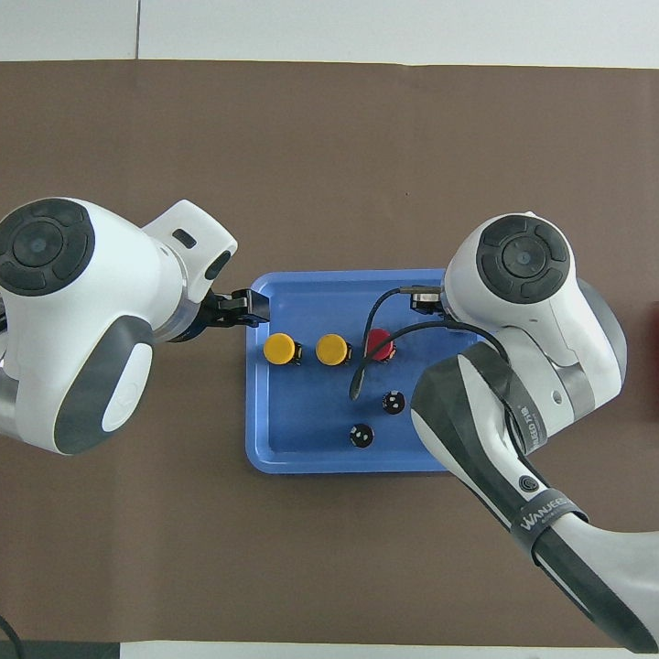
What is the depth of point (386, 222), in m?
0.88
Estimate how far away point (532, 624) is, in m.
0.81
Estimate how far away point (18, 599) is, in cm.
81.3
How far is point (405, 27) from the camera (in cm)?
91.4
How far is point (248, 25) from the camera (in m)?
0.92
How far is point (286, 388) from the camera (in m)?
0.85
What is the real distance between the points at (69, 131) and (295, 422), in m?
0.52
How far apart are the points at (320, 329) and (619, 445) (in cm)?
43.0
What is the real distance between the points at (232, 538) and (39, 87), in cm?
69.2
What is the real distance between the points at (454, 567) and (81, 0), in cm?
96.1
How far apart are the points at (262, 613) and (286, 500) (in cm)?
14.6
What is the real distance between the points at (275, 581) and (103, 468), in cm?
27.1
